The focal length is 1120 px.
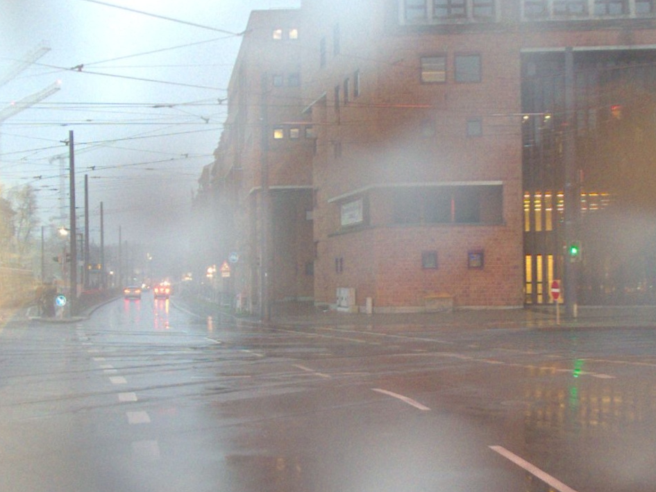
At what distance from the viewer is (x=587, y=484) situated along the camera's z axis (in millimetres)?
8438

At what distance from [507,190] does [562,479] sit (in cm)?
5049

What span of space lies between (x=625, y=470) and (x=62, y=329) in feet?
141

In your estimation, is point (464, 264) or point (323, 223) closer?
point (464, 264)

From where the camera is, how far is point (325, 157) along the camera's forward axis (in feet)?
243

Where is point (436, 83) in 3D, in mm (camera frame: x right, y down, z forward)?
(5757, -8133, 59081)

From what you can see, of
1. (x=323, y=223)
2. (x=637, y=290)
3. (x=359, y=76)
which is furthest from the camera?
(x=323, y=223)

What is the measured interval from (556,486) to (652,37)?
53.2 m

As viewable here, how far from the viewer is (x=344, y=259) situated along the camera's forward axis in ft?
220

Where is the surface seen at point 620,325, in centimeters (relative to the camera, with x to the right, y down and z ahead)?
(880, 229, 3347)

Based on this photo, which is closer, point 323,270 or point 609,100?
point 609,100

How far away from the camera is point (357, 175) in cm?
6333

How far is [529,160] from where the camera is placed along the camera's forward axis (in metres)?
58.7

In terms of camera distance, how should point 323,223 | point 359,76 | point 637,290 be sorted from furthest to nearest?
point 323,223 → point 359,76 → point 637,290

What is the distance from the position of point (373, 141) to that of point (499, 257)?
881 cm

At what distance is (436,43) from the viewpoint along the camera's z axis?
59.1 m

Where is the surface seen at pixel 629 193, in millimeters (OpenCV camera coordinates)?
(16914, -2815, 62681)

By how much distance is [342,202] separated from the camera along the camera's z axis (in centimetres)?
6917

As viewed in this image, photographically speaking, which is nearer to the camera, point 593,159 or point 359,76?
point 593,159

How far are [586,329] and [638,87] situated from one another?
25.9 metres

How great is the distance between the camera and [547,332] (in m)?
32.7

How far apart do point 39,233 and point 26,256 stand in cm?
113

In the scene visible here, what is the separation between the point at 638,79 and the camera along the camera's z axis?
56.1 metres
